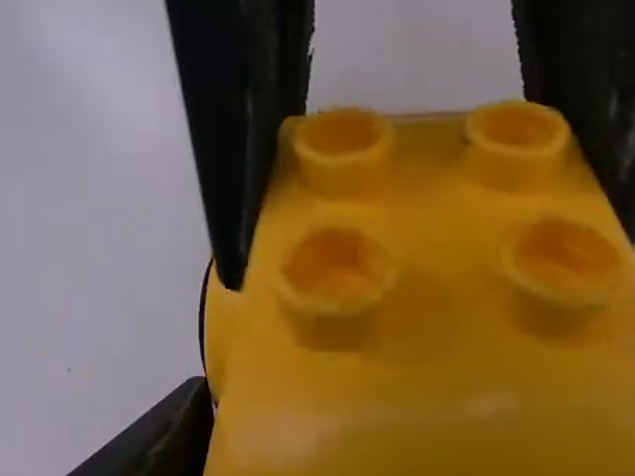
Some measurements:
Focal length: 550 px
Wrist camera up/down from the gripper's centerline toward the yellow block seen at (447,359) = up
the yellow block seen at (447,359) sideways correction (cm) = right: 0.5
